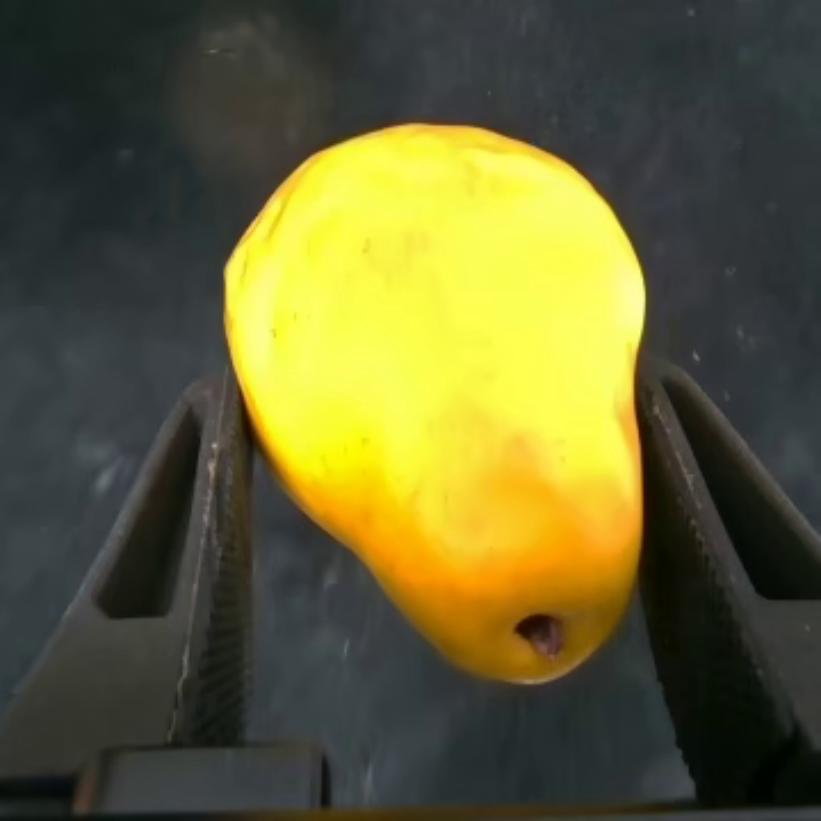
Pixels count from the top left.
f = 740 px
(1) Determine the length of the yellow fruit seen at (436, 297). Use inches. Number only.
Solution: 2.8
